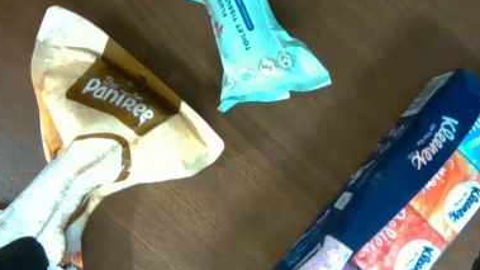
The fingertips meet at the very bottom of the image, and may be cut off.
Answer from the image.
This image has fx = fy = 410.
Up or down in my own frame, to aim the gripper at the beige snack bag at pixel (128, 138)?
Down.

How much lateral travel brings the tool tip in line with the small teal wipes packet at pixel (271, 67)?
0.3 centimetres to the left.

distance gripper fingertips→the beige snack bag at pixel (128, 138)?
20.1 centimetres.

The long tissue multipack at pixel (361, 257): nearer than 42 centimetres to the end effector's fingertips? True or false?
True.

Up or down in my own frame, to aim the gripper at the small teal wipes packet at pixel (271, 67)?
Down.

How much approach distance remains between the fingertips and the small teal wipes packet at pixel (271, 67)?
19.7 centimetres.

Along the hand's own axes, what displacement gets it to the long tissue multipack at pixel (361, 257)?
5.5 centimetres to the right, 12.8 centimetres down, 12.7 centimetres forward.

